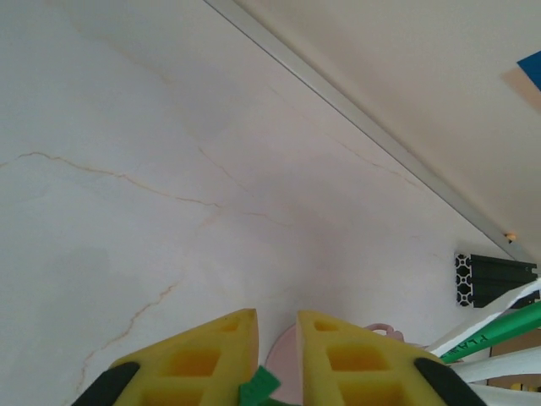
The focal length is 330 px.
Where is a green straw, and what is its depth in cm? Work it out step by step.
Location: (522, 320)
Edge pixels: (488, 324), (496, 343)
Span in pixels = √((496 - 488)² + (343 - 324)²) = 21 px
Actual span ≈ 1.0 cm
Depth = focal length · actual span / span in pixels = 330 · 1.0 / 21 = 15.7 cm
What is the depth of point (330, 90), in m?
0.35
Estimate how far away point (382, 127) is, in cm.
39.1
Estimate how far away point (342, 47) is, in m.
0.33
